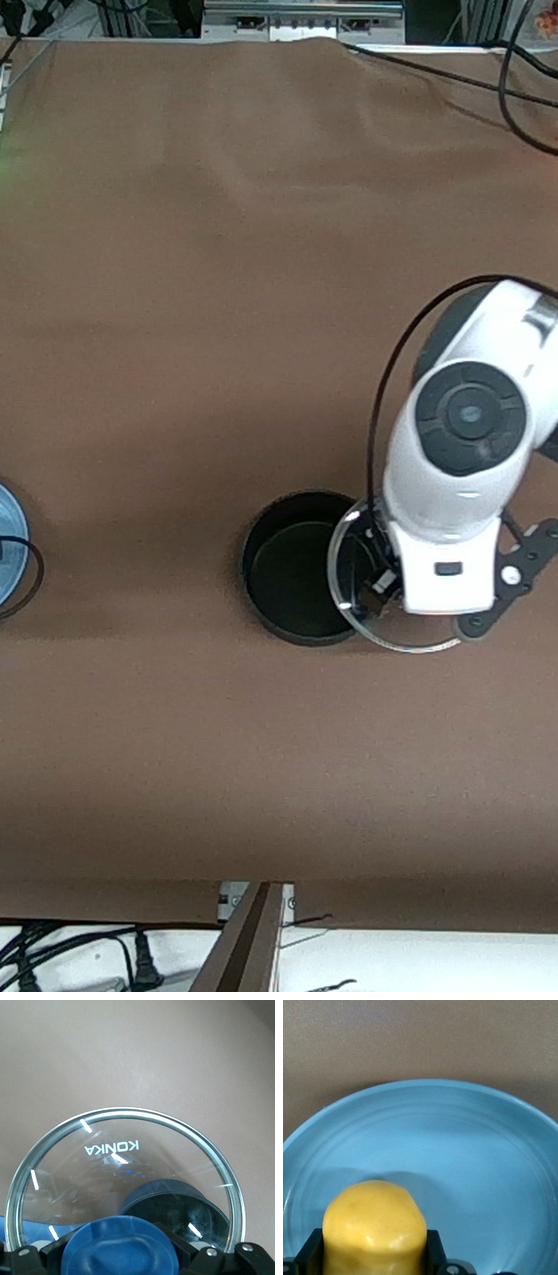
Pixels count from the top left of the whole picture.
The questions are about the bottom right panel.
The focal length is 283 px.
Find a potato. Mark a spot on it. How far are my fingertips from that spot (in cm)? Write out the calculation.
Where the fingertips would meet: at (377, 1243), depth ≈ 16.4 cm
Potato: at (373, 1242), depth ≈ 12.6 cm
Ahead = object depth - fingertip depth = 12.6 - 16.4 = -3.8 cm
Right of the fingertips ≈ 0.1 cm
Down from the fingertips ≈ -1.5 cm
Total distance = sqrt(ahead^2 + right^2 + down^2) = sqrt((-3.8)^2 + 0.1^2 + (-1.5)^2) = 4.1 cm
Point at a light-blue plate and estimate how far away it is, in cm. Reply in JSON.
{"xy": [510, 1170], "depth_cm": 16.0}
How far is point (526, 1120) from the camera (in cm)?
14.4
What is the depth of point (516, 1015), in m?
0.14
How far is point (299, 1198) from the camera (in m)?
0.17
